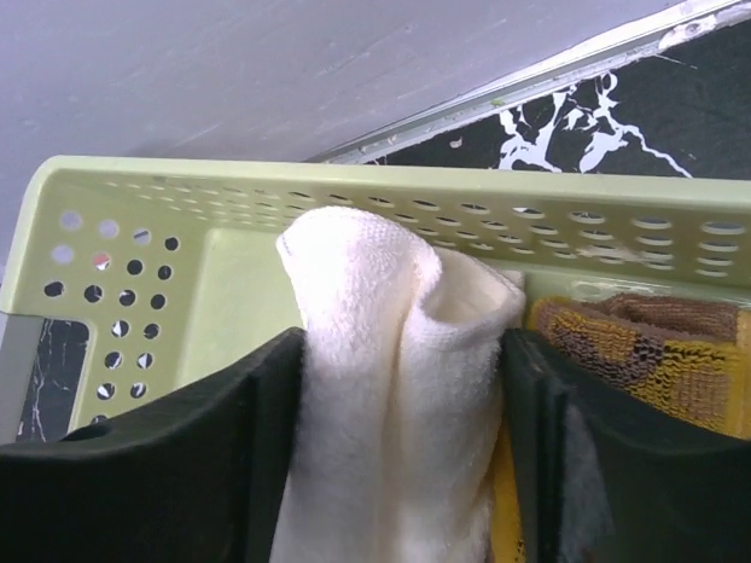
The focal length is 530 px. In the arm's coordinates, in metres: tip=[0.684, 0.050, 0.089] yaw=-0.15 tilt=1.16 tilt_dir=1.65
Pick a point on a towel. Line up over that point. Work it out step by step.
Towel: pixel (409, 308)
Going straight down, the gripper lands at: (405, 338)
Gap right in the picture ~ 0.012 m
Gap up in the picture ~ 0.005 m
Picture right, in the arm's axes = (cos(yaw), sin(yaw)) = (cos(-0.15), sin(-0.15)) = (0.989, -0.149)
Picture up, in the arm's axes = (-sin(yaw), cos(yaw)) = (0.149, 0.989)
Move = gap right * picture right + gap up * picture up = 0.012 * (0.989, -0.149) + 0.005 * (0.149, 0.989) = (0.013, 0.003) m
Goal = tip + move = (0.684, 0.050) + (0.013, 0.003) = (0.697, 0.053) m
Length of the move = sqrt(0.013**2 + 0.003**2) = 0.013 m
Lined up to begin with (within 0.02 m)? 0.013 < 0.02, so yes
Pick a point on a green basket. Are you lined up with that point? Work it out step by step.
Green basket: pixel (144, 254)
Going straight down, the gripper lands at: (405, 338)
Gap right in the picture ~ -0.155 m
Gap up in the picture ~ 0.050 m
Picture right, in the arm's axes = (cos(yaw), sin(yaw)) = (cos(-0.15), sin(-0.15)) = (0.989, -0.149)
Picture up, in the arm's axes = (-sin(yaw), cos(yaw)) = (0.149, 0.989)
Move = gap right * picture right + gap up * picture up = -0.155 * (0.989, -0.149) + 0.050 * (0.149, 0.989) = (-0.146, 0.073) m
Goal = tip + move = (0.684, 0.050) + (-0.146, 0.073) = (0.538, 0.123) m
Length of the move = sqrt((-0.146)**2 + 0.073**2) = 0.163 m
Lined up (within 0.02 m)? 0.163 >= 0.02, so no
